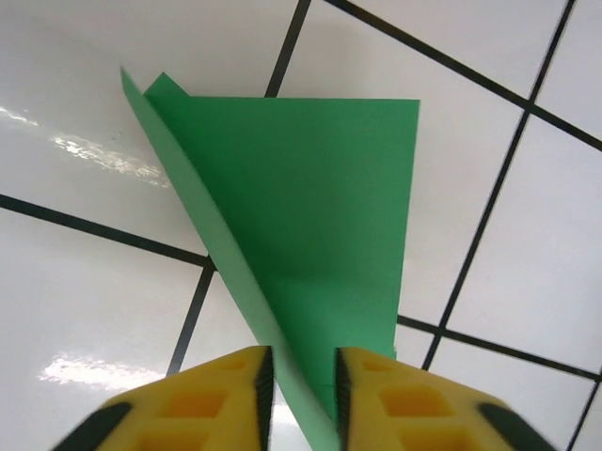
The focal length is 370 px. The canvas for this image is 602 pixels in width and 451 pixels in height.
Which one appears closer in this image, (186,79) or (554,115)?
(186,79)

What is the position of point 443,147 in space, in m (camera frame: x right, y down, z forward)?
(0.056, -0.031, 0.144)

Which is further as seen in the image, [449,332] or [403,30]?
[449,332]

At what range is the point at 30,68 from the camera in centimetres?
10.9

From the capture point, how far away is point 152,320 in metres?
0.13

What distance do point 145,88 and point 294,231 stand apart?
0.219 feet

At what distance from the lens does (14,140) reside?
111 mm

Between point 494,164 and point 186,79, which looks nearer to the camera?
point 186,79

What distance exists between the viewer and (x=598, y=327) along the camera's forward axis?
179 millimetres

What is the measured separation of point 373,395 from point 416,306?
0.09 metres

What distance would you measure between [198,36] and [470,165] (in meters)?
0.11

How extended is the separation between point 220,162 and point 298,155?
26 mm

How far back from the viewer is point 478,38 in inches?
5.55

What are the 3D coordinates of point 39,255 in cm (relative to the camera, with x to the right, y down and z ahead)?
(-8.2, 0.9, 11.7)

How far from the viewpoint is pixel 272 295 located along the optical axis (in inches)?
5.22

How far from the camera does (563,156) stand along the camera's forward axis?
15.9 cm

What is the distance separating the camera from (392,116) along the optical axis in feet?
0.44

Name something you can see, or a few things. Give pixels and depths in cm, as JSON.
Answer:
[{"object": "paper plane", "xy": [320, 216], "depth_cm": 13.2}]
